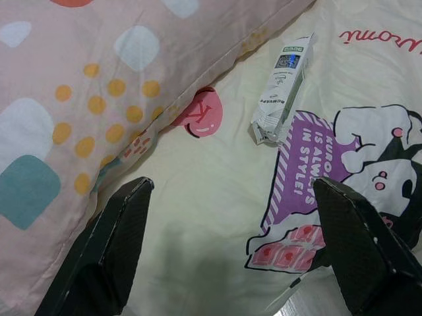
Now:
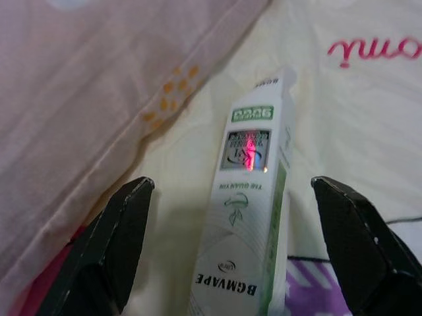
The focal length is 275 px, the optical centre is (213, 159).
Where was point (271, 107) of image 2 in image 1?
[302, 47]
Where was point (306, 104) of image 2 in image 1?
[320, 56]
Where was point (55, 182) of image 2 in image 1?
[216, 53]
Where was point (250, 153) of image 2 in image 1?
[290, 62]
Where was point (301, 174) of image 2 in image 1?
[311, 83]
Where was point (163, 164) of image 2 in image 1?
[246, 70]
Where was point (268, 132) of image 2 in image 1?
[299, 56]
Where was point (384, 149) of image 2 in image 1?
[356, 79]
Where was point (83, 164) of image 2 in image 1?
[223, 52]
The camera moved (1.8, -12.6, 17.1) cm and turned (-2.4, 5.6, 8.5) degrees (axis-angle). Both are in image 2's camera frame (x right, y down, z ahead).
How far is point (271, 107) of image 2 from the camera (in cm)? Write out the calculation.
In image 1: (302, 47)
Lens distortion: small
Corrected for the turn = (302, 47) rotated by (2.4, -5.6, -8.5) degrees = (257, 26)
Parallax in y = 26 - 107 = -81 px
Pixels from centre = 26 - 159 = -133 px
Depth = (focal length · move down - pixels from centre · move ahead) / parallax = (275 · (-12.6) - (-133) · 17.1) / (-81) = (-3465 - (-2274.3)) / (-81) = -1190.7 / (-81) = 14.7 cm
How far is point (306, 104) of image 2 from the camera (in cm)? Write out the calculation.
In image 1: (320, 56)
Lens distortion: small
Corrected for the turn = (320, 56) rotated by (2.4, -5.6, -8.5) degrees = (275, 33)
Parallax in y = 33 - 104 = -71 px
Pixels from centre = 33 - 159 = -126 px
Depth = (focal length · move down - pixels from centre · move ahead) / parallax = (275 · (-12.6) - (-126) · 17.1) / (-71) = (-3465 - (-2154.6)) / (-71) = -1310.4 / (-71) = 18.5 cm
